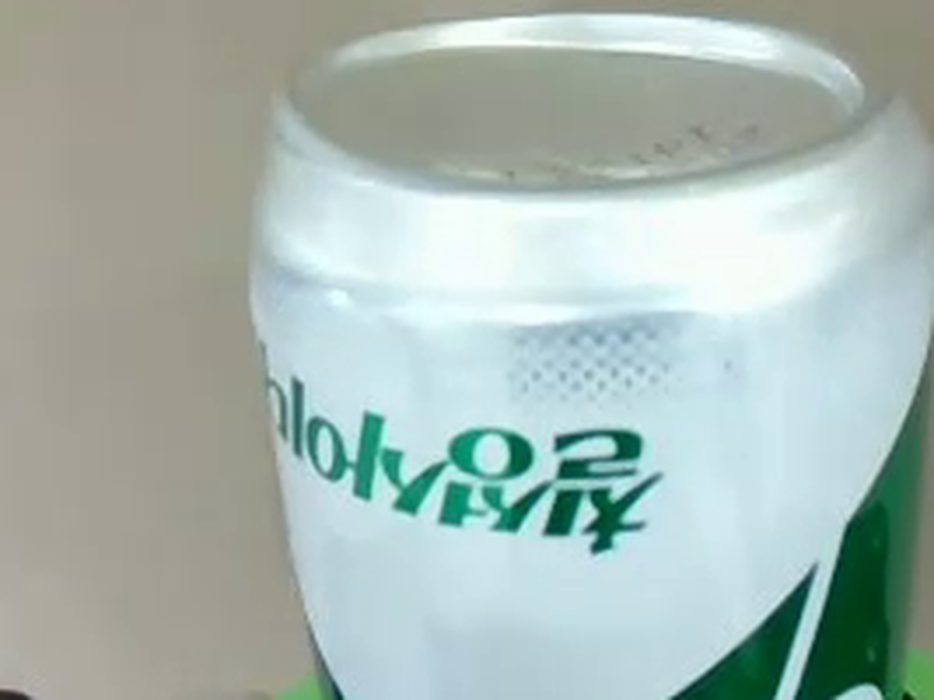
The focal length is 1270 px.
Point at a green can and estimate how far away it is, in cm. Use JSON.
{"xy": [599, 425], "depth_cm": 7.3}
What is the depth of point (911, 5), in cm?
14.2
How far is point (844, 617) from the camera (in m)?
0.082
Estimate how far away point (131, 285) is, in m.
0.176
